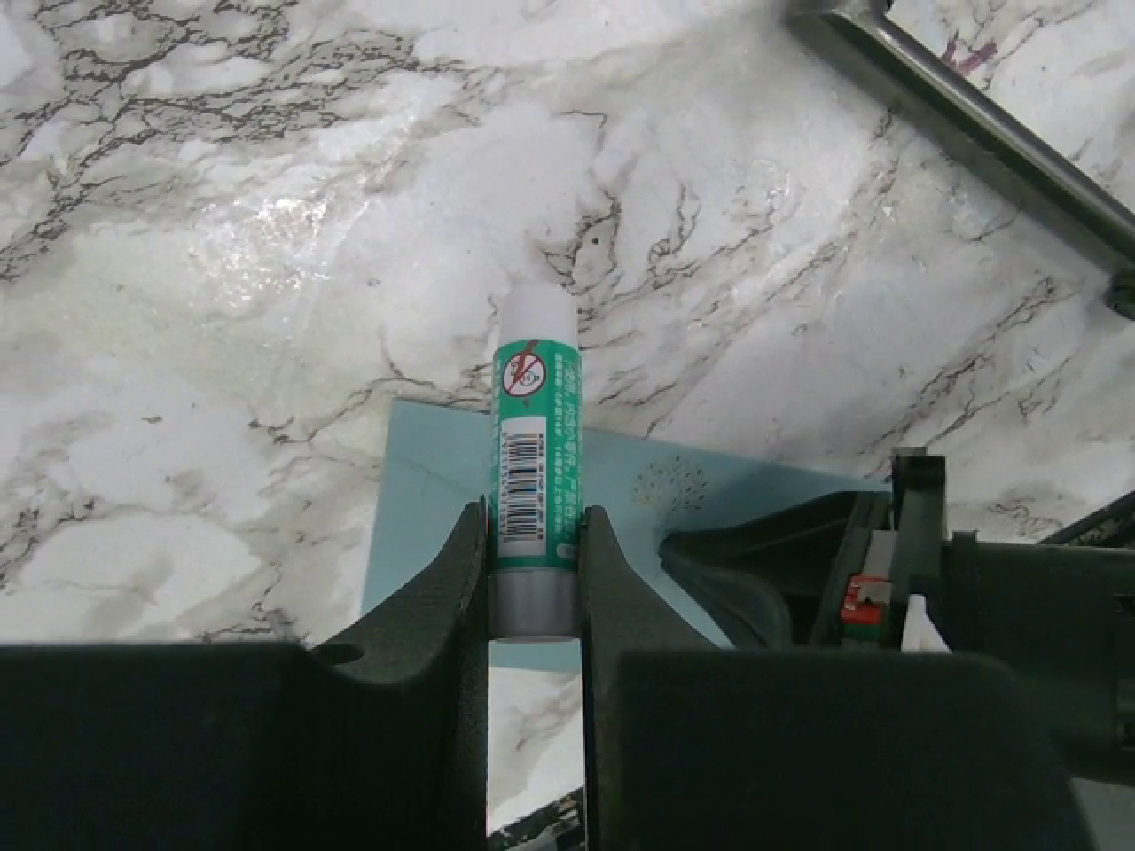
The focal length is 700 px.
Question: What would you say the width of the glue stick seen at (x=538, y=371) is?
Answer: 0.7in

